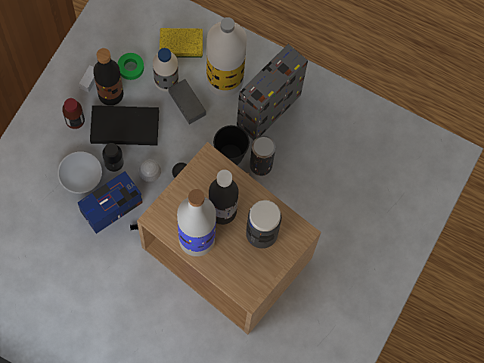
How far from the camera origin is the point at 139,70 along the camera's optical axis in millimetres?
2883

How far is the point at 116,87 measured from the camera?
2788mm

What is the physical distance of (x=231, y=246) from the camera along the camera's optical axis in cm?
254.7

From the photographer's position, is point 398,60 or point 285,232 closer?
point 285,232

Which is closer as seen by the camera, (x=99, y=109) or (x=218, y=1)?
(x=99, y=109)

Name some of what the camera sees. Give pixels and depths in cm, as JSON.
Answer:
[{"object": "bottle", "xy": [107, 79], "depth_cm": 273.2}]

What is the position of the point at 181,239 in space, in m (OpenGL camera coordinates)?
(-0.123, -0.117, -2.472)

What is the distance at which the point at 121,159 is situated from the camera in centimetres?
278.0

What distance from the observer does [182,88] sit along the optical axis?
2.864 m

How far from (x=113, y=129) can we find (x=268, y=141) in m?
0.375

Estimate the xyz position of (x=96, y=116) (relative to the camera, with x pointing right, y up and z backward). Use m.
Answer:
(-0.339, 0.151, -2.838)

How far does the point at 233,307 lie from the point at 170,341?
6.24 inches

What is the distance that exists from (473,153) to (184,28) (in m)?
0.747

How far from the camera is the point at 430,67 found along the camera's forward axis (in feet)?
12.400

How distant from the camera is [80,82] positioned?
2858 millimetres

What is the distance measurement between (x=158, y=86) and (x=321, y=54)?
3.350ft

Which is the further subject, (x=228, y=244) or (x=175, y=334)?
(x=175, y=334)

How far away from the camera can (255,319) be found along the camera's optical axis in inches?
103.90
